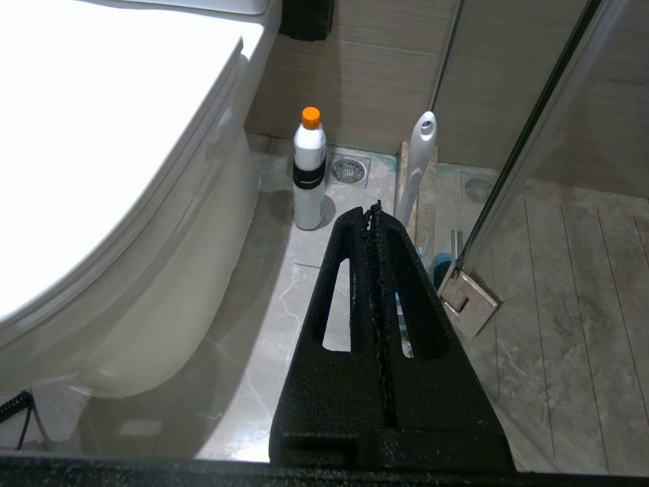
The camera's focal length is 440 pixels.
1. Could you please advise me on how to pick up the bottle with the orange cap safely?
Grip it gently around the body and keep it upright, in case the cap is loose.
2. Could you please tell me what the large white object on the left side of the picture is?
It is a toilet.
3. depth of the cleaner bottle at (308, 168)
75.9 centimeters
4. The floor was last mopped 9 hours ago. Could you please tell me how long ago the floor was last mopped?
It was last mopped 9 hours ago.
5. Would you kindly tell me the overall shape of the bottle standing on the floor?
It is roughly cylindrical, narrowing towards the top.
